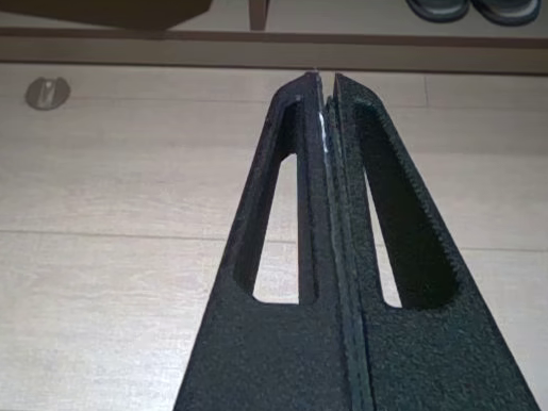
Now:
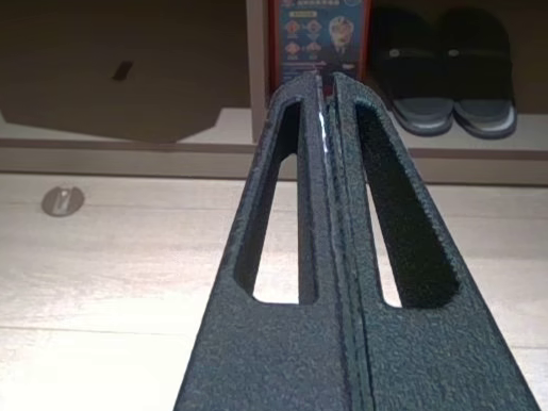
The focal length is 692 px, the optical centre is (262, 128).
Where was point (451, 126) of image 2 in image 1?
[468, 11]
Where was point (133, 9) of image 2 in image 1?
out of view
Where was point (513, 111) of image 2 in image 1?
out of view
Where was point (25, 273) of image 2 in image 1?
[11, 173]
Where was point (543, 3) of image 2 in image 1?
out of view
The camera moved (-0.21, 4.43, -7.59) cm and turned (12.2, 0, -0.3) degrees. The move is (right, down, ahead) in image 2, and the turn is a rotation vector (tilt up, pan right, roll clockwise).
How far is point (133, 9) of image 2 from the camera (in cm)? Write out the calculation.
In image 1: out of view, so can't triangulate
Estimated depth ≈ 119.4 cm
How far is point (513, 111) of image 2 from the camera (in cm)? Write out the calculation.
In image 1: out of view, so can't triangulate
Estimated depth ≈ 96.2 cm
